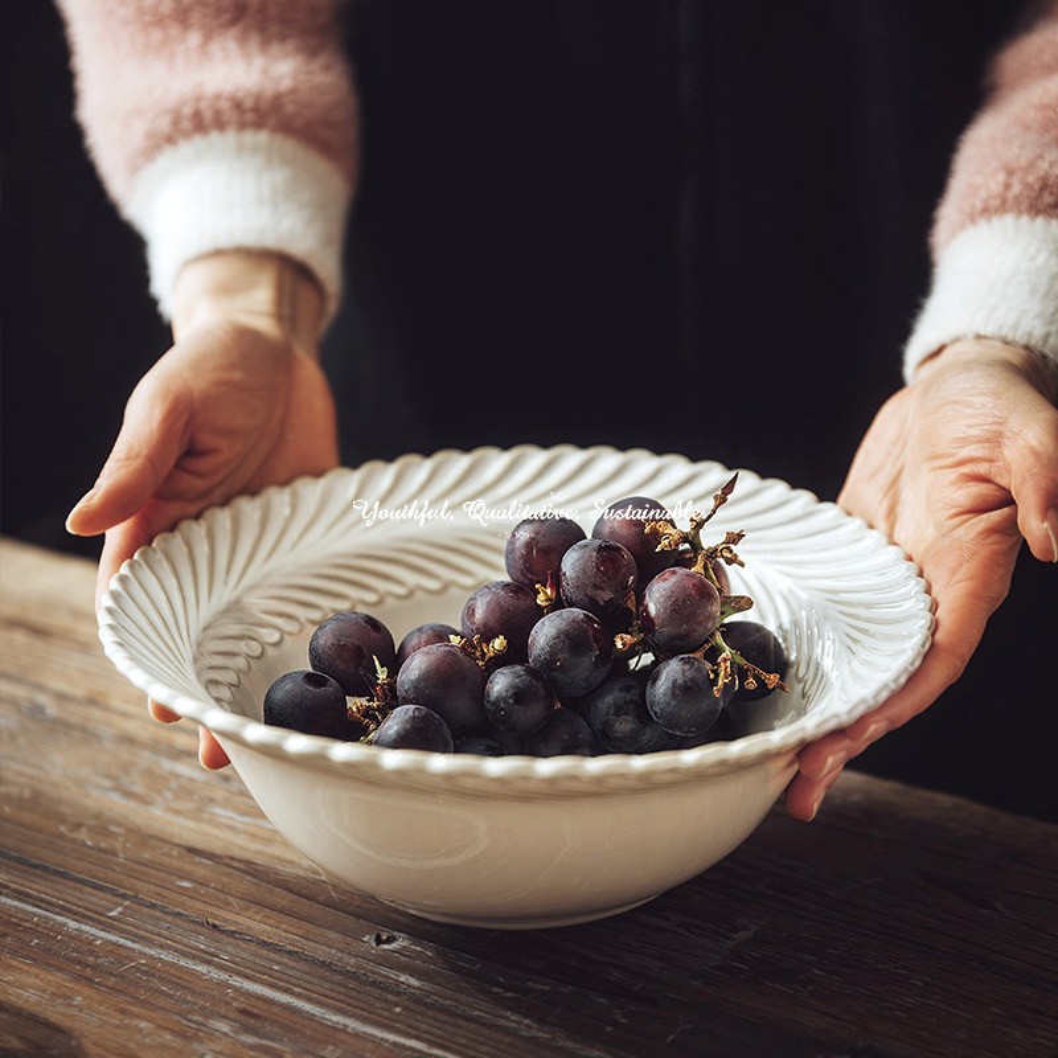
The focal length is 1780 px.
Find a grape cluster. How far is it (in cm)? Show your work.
Pixel: (554, 651)
Edge pixels: (265, 706), (765, 627)
Apparent size = √((765 - 265)² + (706 - 627)²) = 506 px
Real size ≈ 16.3 cm
Depth = focal length · real size / apparent size = 1780 · 16.3 / 506 = 57.3 cm
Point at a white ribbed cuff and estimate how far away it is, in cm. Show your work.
Pixel: (241, 206)
Edge pixels: (127, 206), (347, 206)
Apparent size = 347 - 127 = 220 px
Real size ≈ 10.4 cm
Depth = focal length · real size / apparent size = 1780 · 10.4 / 220 = 84.1 cm
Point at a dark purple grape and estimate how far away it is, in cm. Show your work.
Pixel: (445, 685)
Edge pixels: (410, 656), (484, 721)
Apparent size = √((484 - 410)² + (721 - 656)²) = 98 px
Real size ≈ 3.1 cm
Depth = focal length · real size / apparent size = 1780 · 3.1 / 98 = 56.3 cm
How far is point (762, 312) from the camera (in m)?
0.885
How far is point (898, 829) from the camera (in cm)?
66.2
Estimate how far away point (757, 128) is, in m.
0.846
